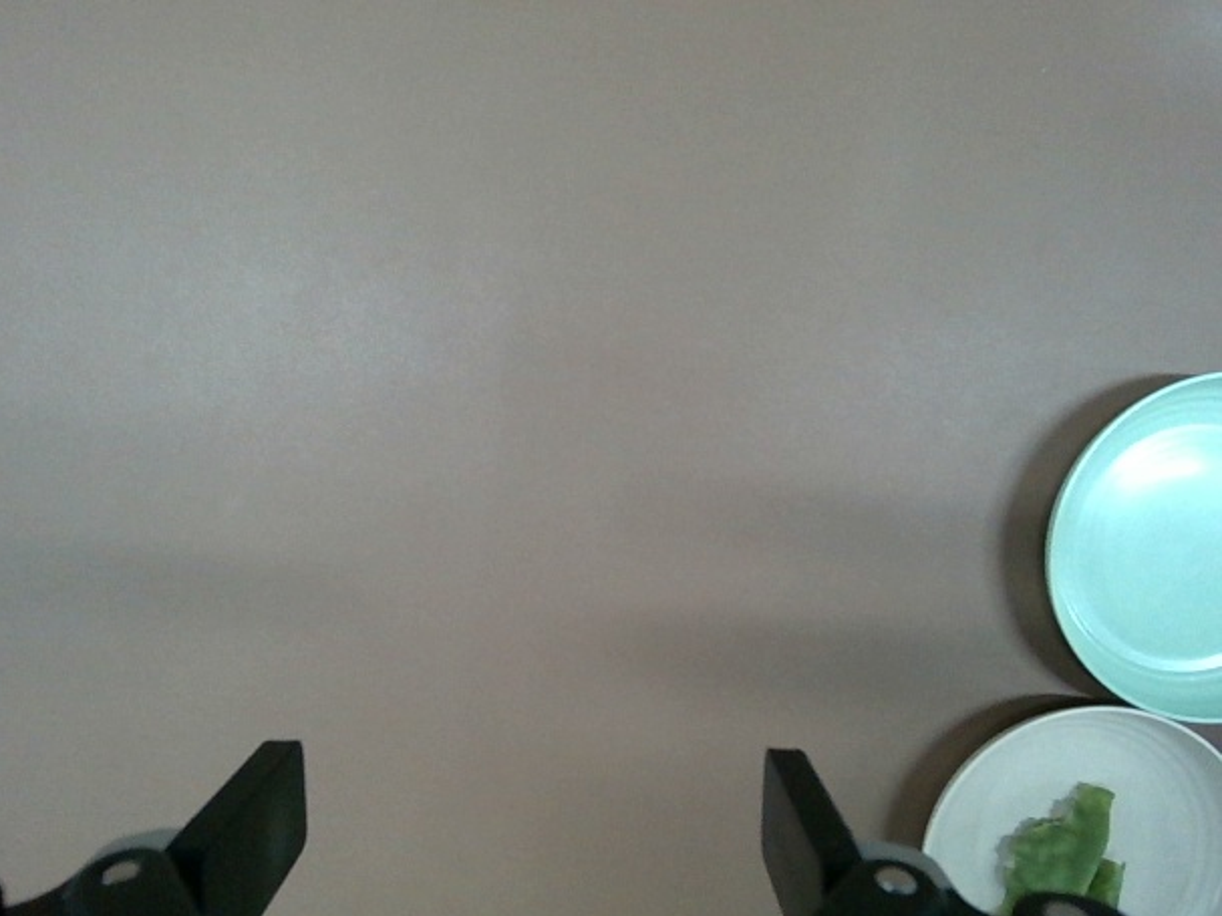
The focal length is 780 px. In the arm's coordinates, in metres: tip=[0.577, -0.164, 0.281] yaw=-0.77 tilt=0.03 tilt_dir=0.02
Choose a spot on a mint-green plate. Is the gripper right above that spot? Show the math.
Mint-green plate: at (1134, 534)
Spot straight below the gripper: (558, 565)
Gap right in the picture ~ 0.332 m
Gap up in the picture ~ 0.013 m
Picture right, in the arm's axes = (cos(yaw), sin(yaw)) = (cos(-0.77), sin(-0.77)) = (0.718, -0.696)
Picture up, in the arm's axes = (-sin(yaw), cos(yaw)) = (0.696, 0.718)
Move = gap right * picture right + gap up * picture up = 0.332 * (0.718, -0.696) + 0.013 * (0.696, 0.718) = (0.247, -0.222) m
Goal = tip + move = (0.577, -0.164) + (0.247, -0.222) = (0.824, -0.386) m
Distance to move = sqrt(0.247**2 + (-0.222)**2) = 0.332 m
Lined up (within 0.02 m)? 0.332 >= 0.02, so no
